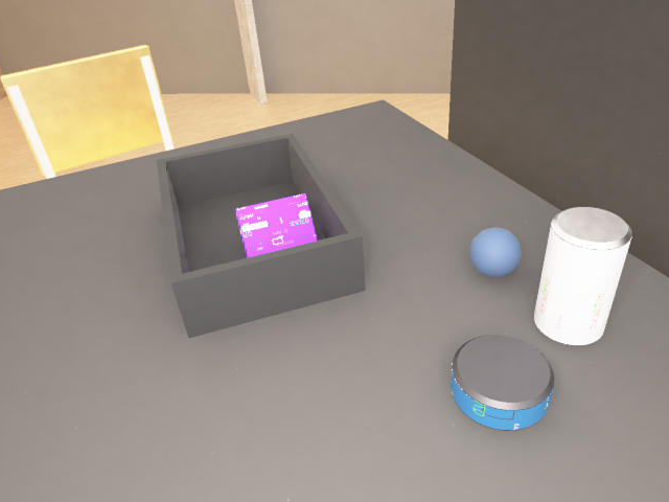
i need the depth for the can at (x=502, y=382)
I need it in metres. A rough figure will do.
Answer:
Approximately 0.45 m.
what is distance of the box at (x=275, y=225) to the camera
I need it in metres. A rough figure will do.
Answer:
Approximately 0.65 m.
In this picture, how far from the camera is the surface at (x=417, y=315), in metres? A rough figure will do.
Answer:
Approximately 0.57 m.
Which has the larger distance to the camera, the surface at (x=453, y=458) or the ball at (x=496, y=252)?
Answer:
The ball at (x=496, y=252).
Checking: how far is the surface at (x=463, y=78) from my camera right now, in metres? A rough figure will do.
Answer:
Approximately 1.12 m.
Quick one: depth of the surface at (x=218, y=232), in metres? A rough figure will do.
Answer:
Approximately 0.73 m.
